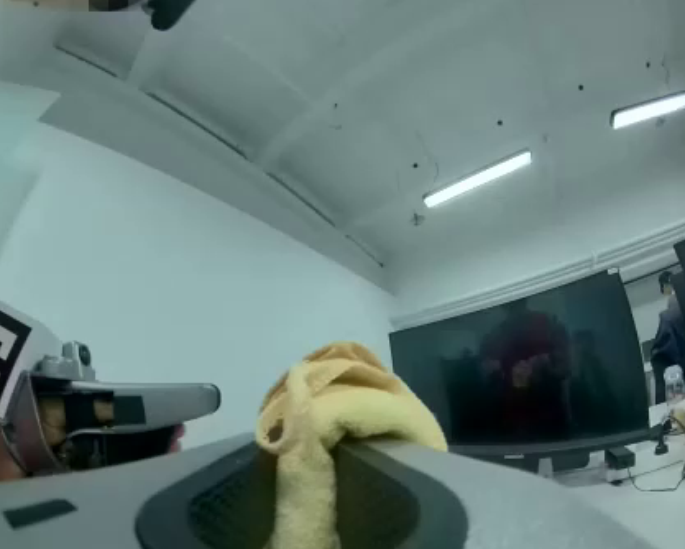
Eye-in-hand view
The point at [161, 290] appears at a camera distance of four feet.
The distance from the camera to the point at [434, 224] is thirteen feet.
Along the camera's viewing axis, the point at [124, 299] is three feet out.
